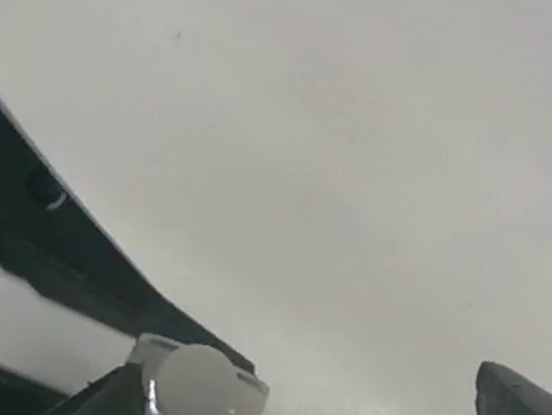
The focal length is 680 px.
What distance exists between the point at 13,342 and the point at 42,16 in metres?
0.249

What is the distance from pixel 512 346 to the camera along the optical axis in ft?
1.464

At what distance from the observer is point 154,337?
16.2 cm

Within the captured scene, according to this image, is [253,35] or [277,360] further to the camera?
[253,35]

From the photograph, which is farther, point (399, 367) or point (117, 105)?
point (117, 105)

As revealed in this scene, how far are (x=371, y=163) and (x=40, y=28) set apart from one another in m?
0.269

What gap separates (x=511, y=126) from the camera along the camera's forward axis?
0.502 meters

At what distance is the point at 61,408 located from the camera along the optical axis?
0.114 meters

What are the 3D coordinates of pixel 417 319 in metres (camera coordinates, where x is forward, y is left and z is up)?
(0.455, -0.096, -0.077)

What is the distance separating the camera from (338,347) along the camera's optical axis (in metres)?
0.449

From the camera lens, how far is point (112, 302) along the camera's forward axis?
0.526ft

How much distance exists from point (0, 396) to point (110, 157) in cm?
37.4

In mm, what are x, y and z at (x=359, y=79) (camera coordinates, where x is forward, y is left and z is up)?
(519, -63, 94)

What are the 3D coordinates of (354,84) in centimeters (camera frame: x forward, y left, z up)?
(51.8, -5.9, 9.0)

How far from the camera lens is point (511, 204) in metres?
0.481

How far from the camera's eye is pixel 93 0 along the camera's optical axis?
1.800ft

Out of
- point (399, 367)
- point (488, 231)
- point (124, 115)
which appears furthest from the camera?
point (124, 115)

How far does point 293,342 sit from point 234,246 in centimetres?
7.9

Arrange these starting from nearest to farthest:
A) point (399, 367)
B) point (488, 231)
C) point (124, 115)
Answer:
1. point (399, 367)
2. point (488, 231)
3. point (124, 115)

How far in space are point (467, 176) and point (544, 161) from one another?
0.192 feet

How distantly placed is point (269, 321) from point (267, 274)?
1.30 inches

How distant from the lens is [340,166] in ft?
1.625

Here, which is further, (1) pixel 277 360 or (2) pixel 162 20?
(2) pixel 162 20
